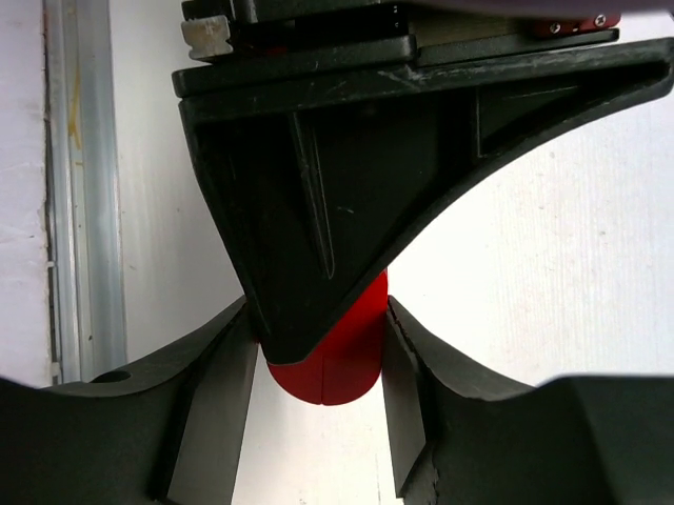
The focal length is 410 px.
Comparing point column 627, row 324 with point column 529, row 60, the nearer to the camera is point column 529, row 60.
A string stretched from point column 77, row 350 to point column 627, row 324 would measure 386 millimetres.
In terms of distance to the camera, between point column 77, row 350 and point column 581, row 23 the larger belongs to point column 77, row 350.
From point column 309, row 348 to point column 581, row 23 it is 99 millimetres.
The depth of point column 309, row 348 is 121 millimetres.
